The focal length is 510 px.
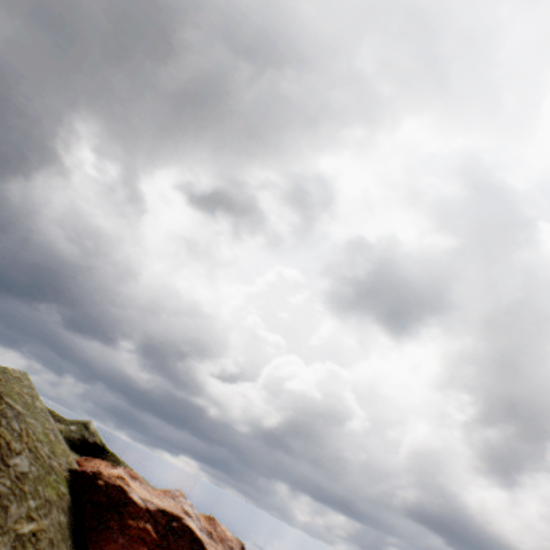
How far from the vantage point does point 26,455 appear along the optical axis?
32319mm

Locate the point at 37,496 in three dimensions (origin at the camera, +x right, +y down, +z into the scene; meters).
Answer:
(-15.41, 14.36, 30.94)

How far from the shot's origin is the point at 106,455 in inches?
2186

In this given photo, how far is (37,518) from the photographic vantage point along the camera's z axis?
29754mm

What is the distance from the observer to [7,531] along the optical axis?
89.2 ft

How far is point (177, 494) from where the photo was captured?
162 ft

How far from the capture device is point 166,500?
4479 cm

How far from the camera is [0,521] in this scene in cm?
2720

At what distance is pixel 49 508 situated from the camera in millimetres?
31321

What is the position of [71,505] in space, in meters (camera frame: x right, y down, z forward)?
(-14.50, 16.40, 34.07)

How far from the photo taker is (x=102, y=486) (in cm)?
3589

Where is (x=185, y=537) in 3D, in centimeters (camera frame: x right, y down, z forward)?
(-652, 1877, 3496)
